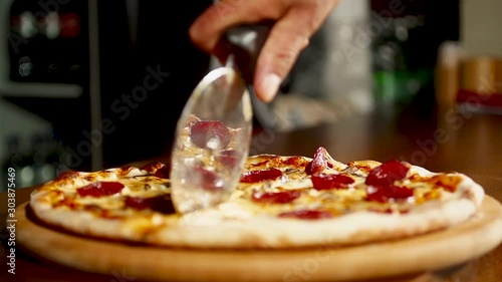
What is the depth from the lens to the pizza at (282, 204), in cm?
108.7
